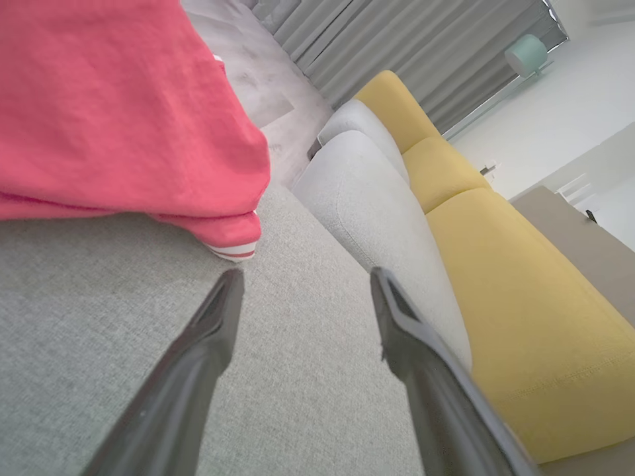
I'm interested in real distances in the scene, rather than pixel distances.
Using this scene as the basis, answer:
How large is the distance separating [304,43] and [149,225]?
11.825ft

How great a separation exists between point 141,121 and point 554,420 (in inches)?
38.62

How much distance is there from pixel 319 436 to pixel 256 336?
80 mm

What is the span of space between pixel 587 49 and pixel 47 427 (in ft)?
12.15

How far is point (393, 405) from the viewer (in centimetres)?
29.5

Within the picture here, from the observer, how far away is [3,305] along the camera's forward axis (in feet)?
0.42

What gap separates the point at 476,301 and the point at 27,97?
1111 millimetres

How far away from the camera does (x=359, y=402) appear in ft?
0.85

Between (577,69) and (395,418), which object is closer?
(395,418)

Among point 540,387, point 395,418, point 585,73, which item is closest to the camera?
point 395,418

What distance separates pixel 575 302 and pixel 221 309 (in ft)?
3.31

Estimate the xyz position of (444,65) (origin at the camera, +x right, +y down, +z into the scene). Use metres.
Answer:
(1.245, -1.687, 3.246)

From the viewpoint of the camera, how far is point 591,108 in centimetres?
195.0

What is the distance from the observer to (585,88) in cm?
217.7

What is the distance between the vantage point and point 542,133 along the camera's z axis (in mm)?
2137

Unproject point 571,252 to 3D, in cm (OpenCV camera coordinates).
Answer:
(102.4, 6.0, 131.1)

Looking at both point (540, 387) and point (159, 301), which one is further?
point (540, 387)

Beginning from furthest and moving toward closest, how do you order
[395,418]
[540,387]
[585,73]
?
[585,73]
[540,387]
[395,418]

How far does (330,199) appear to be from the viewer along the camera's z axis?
0.72 meters

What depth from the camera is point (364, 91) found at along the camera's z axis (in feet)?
8.94

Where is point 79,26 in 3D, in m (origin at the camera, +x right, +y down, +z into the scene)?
(-0.105, -0.094, 0.138)

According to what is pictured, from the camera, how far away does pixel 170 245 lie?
0.21m
